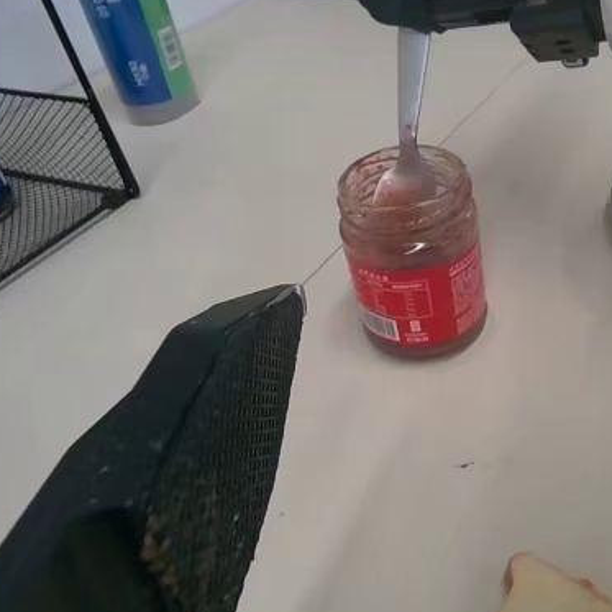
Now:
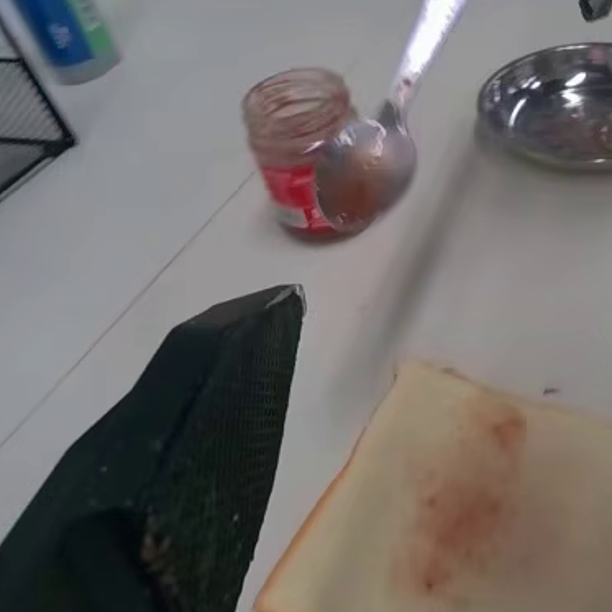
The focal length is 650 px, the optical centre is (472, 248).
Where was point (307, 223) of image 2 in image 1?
[399, 337]
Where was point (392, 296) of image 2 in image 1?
[506, 452]
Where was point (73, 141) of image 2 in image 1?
[135, 193]
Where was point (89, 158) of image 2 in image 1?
[153, 212]
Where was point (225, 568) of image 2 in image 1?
on the gripper
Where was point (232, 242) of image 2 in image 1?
[303, 345]
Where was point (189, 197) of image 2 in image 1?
[257, 279]
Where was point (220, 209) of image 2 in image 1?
hidden
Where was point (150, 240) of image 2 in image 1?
hidden
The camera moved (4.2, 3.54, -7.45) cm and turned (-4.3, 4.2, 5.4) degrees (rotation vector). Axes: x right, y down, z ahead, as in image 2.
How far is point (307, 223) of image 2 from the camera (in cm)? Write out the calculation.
Same point in image 1: (399, 337)
Lens distortion: small
Without the rotation = (399, 337) rotated by (4.3, -4.2, -5.4) degrees = (358, 297)
Shift in y = 297 − 223 = 74 px
Pixels from centre = 297 − 248 = 49 px
Depth = (focal length × move down − pixels from centre × move ahead) / shift = (650 × 3.54 − 49 × (-7.45)) / 74 = (2301 − (-365.05)) / 74 = 2666.05 / 74 = 36.0 cm
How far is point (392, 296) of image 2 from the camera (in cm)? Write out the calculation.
Same point in image 1: (506, 452)
Lens distortion: small
Without the rotation = (506, 452) rotated by (4.3, -4.2, -5.4) degrees = (475, 397)
Shift in y = 397 − 296 = 101 px
Pixels from centre = 397 − 248 = 149 px
Depth = (focal length × move down − pixels from centre × move ahead) / shift = (650 × 3.54 − 149 × (-7.45)) / 101 = (2301 − (-1110.05)) / 101 = 3411.05 / 101 = 33.8 cm
